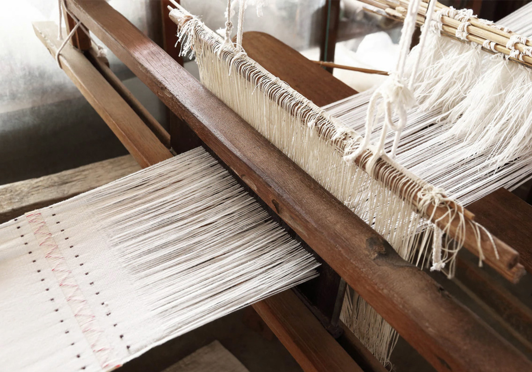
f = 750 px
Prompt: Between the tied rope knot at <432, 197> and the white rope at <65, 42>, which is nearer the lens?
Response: tied rope knot

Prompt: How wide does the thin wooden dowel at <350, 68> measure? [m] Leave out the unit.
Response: 0.01

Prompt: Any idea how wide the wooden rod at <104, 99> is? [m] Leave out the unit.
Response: 0.06

